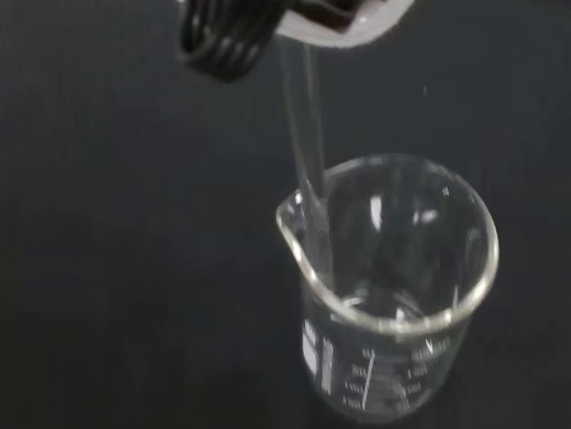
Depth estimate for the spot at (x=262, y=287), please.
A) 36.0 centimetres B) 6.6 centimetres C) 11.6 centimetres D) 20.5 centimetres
A)
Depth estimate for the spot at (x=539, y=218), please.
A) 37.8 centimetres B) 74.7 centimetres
A)
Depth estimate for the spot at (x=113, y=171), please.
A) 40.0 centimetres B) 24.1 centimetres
A)
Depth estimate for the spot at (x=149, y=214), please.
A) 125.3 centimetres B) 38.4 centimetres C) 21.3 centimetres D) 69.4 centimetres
B)
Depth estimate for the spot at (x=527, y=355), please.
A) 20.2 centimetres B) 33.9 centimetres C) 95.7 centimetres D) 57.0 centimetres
B)
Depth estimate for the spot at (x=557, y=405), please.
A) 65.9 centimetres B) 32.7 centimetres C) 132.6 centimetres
B)
